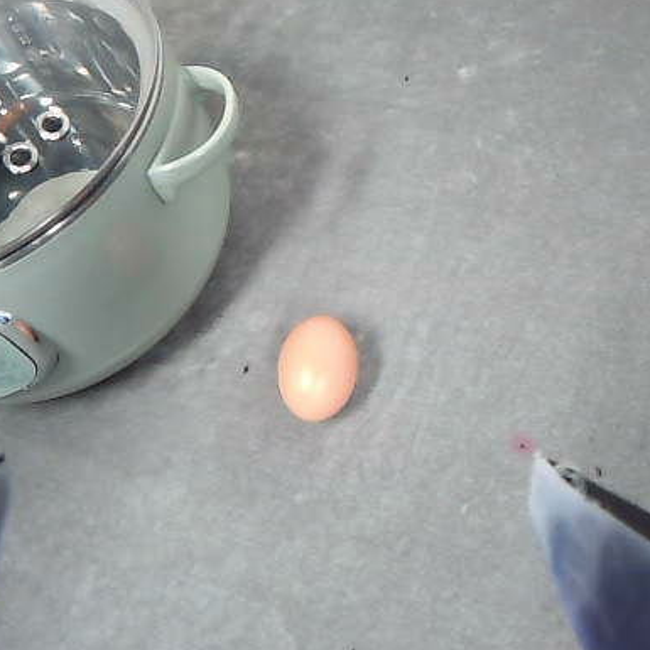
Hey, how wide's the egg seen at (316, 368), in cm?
I'd estimate 4.3 centimetres.

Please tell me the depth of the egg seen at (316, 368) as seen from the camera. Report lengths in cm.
Close to 39.1 centimetres.

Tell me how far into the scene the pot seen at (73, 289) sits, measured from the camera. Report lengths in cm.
The camera is 36.9 centimetres from the pot seen at (73, 289).

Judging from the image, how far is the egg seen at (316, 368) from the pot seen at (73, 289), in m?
0.127 metres

